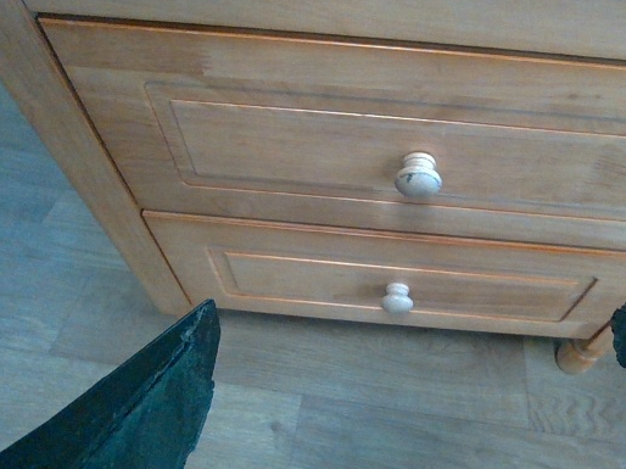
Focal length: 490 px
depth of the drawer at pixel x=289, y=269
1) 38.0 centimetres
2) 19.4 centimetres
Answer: 1)
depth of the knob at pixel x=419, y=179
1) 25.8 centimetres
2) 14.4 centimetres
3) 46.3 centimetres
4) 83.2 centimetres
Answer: 1)
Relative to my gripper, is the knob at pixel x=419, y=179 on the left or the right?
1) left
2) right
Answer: 2)
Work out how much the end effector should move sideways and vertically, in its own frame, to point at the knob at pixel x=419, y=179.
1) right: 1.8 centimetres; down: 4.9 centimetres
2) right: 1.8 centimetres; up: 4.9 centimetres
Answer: 1)
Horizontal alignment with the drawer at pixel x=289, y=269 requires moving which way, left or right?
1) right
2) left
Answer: 2)
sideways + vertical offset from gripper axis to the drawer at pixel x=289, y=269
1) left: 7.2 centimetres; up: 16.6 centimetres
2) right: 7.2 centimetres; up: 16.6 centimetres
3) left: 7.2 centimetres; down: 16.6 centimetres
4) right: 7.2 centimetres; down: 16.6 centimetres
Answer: 3)
